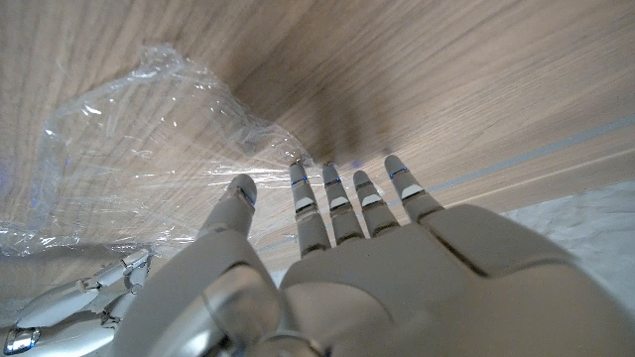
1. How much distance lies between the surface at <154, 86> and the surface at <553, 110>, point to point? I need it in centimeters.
approx 27.6cm
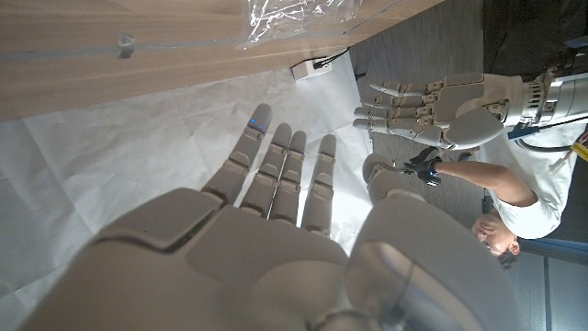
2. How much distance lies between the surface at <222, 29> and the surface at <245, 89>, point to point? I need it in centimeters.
approx 33.9cm
